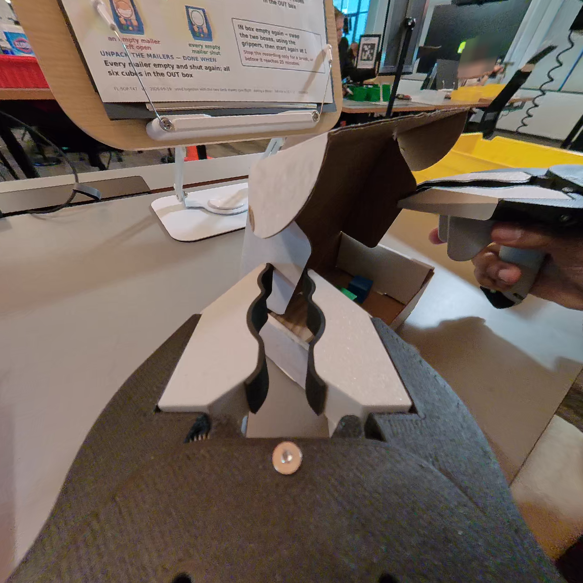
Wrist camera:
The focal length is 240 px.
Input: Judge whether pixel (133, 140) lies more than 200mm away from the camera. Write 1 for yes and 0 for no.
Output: 1
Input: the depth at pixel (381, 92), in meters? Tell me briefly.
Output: Pixel (381, 92) has a depth from the camera of 2.325m.
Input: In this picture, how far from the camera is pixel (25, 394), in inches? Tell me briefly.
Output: Pixel (25, 394) sits 7.1in from the camera.
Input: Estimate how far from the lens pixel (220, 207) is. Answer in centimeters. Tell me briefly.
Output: The distance between the lens and pixel (220, 207) is 40.3cm.
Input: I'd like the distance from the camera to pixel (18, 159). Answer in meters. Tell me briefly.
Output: Pixel (18, 159) appears at a camera distance of 1.376m.
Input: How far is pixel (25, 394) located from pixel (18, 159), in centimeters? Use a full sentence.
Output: The direct distance between pixel (25, 394) and pixel (18, 159) works out to 197.2cm.
